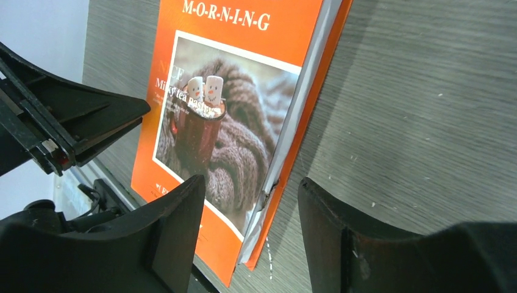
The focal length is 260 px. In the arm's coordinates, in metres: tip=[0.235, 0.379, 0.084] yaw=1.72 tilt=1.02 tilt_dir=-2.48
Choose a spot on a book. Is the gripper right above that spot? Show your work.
Book: at (242, 54)
Spot straight below the gripper: (308, 170)
Error right in the picture ≈ -0.036 m
Error up in the picture ≈ 0.086 m
Picture right, in the arm's axes = (cos(yaw), sin(yaw)) = (cos(1.72), sin(1.72)) = (-0.149, 0.989)
Picture up, in the arm's axes = (-sin(yaw), cos(yaw)) = (-0.989, -0.149)
Move = error right * picture right + error up * picture up = -0.036 * (-0.149, 0.989) + 0.086 * (-0.989, -0.149) = (-0.080, -0.048) m
Target = tip + move = (0.235, 0.379) + (-0.080, -0.048) = (0.155, 0.331) m
Length of the move = sqrt((-0.080)^2 + (-0.048)^2) = 0.093 m
Lined up (within 0.02 m)? 0.093 >= 0.02, so no
